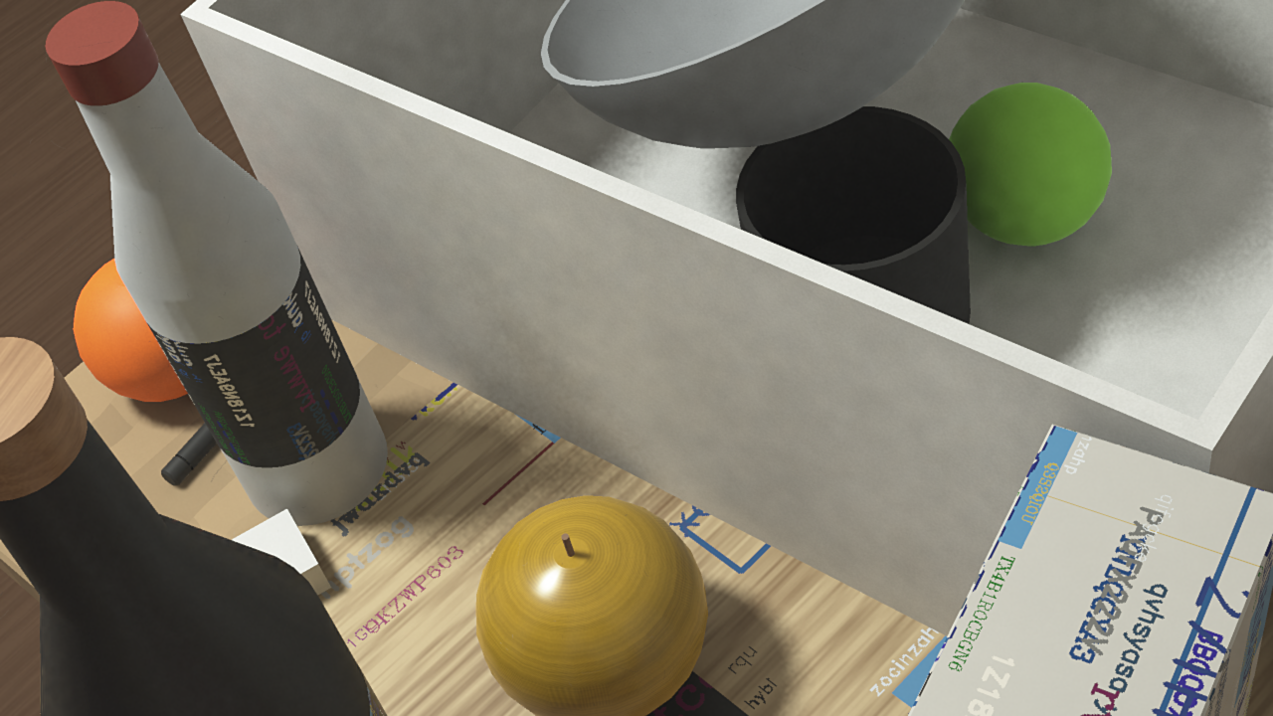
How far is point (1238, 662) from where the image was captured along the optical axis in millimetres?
456

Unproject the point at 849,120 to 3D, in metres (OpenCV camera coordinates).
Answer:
(0.084, -0.093, 0.698)

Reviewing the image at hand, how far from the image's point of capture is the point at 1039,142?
686mm

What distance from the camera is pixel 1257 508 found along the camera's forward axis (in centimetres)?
44.8

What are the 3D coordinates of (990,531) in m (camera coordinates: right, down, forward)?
(0.111, 0.055, 0.560)

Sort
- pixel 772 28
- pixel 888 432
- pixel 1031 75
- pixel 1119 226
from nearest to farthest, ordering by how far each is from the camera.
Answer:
1. pixel 888 432
2. pixel 772 28
3. pixel 1119 226
4. pixel 1031 75

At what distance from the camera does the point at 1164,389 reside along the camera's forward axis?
678 millimetres

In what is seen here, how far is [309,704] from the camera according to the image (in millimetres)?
437

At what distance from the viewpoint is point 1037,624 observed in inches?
17.23

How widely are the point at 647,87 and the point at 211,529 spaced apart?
0.257 meters

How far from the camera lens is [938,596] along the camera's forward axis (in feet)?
2.010

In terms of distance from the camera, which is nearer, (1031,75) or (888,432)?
(888,432)

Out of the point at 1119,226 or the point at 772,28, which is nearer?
the point at 772,28

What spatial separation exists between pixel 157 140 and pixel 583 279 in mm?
147

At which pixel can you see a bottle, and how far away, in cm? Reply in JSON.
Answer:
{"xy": [221, 281], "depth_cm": 60.3}

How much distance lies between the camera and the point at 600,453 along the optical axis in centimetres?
70.4

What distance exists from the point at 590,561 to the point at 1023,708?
196 mm

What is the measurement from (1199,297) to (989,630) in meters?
0.311
